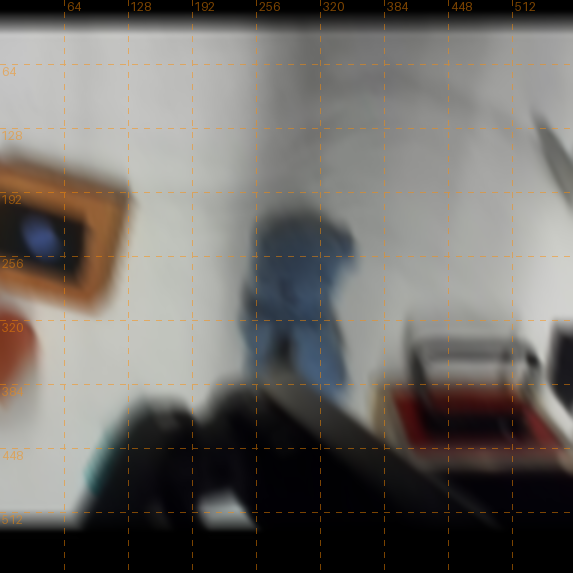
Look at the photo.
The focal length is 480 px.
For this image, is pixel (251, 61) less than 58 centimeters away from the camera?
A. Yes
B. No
A
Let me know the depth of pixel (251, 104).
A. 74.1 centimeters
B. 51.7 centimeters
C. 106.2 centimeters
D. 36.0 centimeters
D
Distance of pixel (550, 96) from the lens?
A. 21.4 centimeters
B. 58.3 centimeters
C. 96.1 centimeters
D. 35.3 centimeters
D
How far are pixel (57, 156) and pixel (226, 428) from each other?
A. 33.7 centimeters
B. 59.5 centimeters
A
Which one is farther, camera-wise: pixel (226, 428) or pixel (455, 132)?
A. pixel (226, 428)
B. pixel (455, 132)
B
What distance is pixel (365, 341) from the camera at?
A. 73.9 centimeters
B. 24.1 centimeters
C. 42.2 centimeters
C
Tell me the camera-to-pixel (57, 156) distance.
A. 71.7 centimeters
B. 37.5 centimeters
B
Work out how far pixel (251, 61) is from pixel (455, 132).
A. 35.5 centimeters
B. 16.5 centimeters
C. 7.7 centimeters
B
